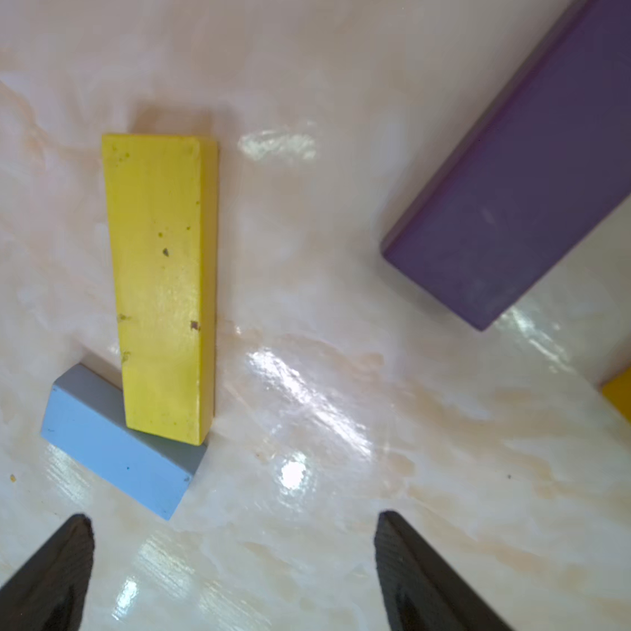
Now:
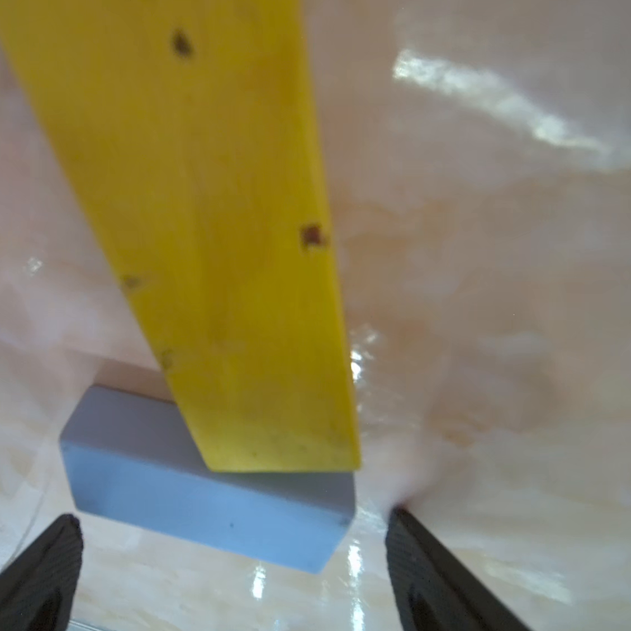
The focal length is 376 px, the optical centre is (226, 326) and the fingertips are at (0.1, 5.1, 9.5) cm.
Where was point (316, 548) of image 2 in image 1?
[170, 496]
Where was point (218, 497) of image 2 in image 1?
[127, 444]
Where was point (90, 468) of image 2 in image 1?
[62, 405]
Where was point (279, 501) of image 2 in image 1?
[157, 455]
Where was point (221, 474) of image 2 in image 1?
[131, 430]
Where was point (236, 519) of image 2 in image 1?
[132, 464]
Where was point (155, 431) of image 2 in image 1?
[104, 398]
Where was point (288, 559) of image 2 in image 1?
[150, 502]
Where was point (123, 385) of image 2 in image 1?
[95, 369]
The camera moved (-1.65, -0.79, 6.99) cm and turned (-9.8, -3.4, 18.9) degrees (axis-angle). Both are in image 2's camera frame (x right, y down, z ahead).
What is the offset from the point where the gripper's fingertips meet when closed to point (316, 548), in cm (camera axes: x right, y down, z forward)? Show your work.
In image 1: (170, 496)
Lens distortion: small
With the camera's turn undone = (170, 496) rotated by (9.8, 3.4, -18.9) degrees = (239, 429)
Disparity in y = 429 - 548 = -119 px
Pixels from centre = 429 - 326 = 103 px
Depth = (focal length × move down - pixels from centre × move ahead) / disparity = (376 × (-0.79) - 103 × 6.99) / (-119) = (-297.04 - 719.97) / (-119) = -1017.01 / (-119) = 8.5 cm
Right of the camera ≈ 2.1 cm
Down from the camera ≈ 4.7 cm
Offset = (right, down, depth) - fingertips = (2.1, 4.7, 8.5) - (0.1, 5.1, 9.5) = (2.0, -0.4, -1.0) cm
Would the fingertips close on that exact spot? maybe
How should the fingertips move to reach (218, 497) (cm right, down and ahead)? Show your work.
In image 1: (127, 444)
Lens distortion: small
With the camera's turn undone = (127, 444) rotated by (9.8, 3.4, -18.9) degrees = (185, 397)
Disparity in y = 397 - 497 = -100 px
Pixels from centre = 397 - 326 = 71 px
Depth = (focal length × move down - pixels from centre × move ahead) / disparity = (376 × (-0.79) - 71 × 6.99) / (-100) = (-297.04 - 496.29) / (-100) = -793.33 / (-100) = 7.9 cm
Right of the camera ≈ -0.2 cm
Down from the camera ≈ 3.4 cm
Offset = (right, down, depth) - fingertips = (-0.2, 3.4, 7.9) - (0.1, 5.1, 9.5) = (-0.3, -1.7, -1.6) cm
Would the fingertips close on that exact spot? no
